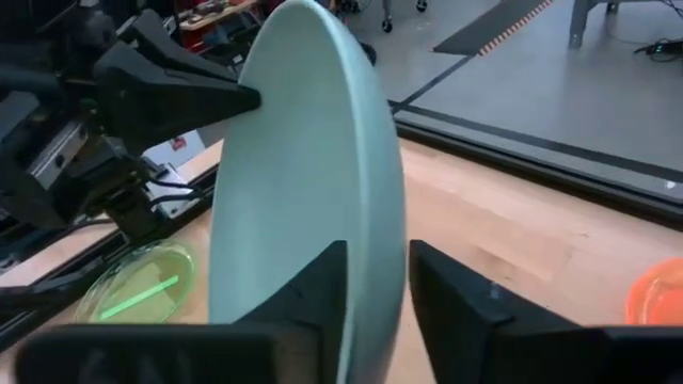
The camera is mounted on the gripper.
- Which sits in front relative to the camera, the spot at [455, 197] or the spot at [526, 308]? Answer in JSON.
- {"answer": "spot at [526, 308]"}
- Estimate the camera's range to the spot at [257, 94]. In cm, please. Answer in JSON.
- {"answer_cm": 19.9}
- Need depth of the spot at [335, 160] from the camera. In cm, please. Answer in JSON.
- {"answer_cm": 16.2}
- Report the depth value at the spot at [609, 67]. In cm, please. Answer in JSON.
- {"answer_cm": 208.9}
- I'd like to know which is nearer the camera: the spot at [268, 317] or the spot at [501, 34]. Answer in JSON.
- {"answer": "spot at [268, 317]"}
- Judging from the image, how far is the spot at [335, 160] from the spot at [455, 197], in cm? Answer in JSON.
- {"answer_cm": 27.4}
